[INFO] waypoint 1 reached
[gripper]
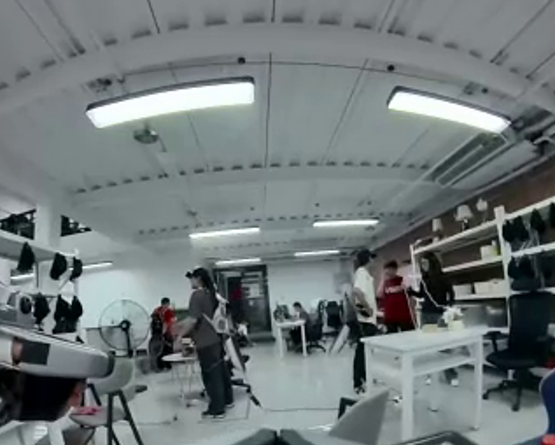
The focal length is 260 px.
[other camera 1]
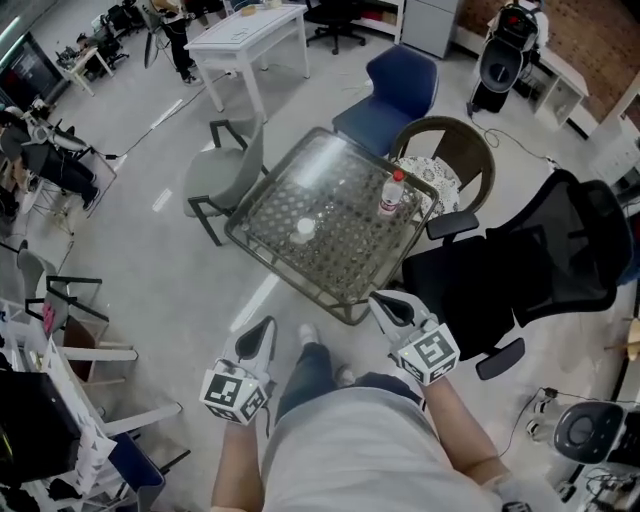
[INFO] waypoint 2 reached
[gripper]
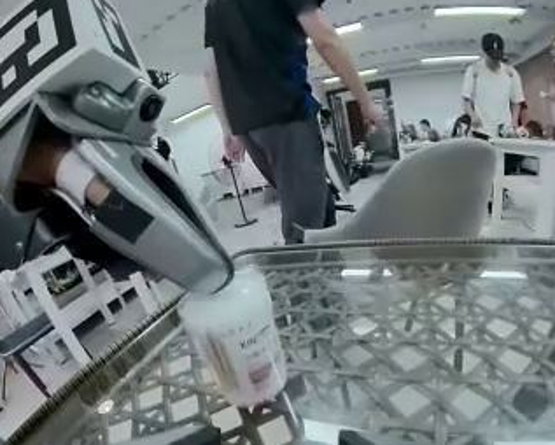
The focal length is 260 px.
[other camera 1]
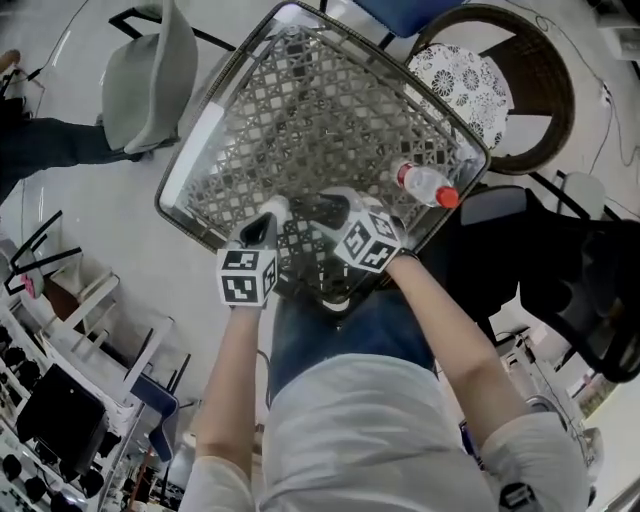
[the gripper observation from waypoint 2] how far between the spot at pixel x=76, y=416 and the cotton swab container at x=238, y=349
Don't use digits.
Twenty centimetres

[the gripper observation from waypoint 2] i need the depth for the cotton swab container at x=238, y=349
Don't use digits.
Fourteen centimetres

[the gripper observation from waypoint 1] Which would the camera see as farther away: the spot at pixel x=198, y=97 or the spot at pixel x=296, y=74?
The spot at pixel x=296, y=74

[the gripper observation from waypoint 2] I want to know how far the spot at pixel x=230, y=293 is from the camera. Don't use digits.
Fourteen centimetres

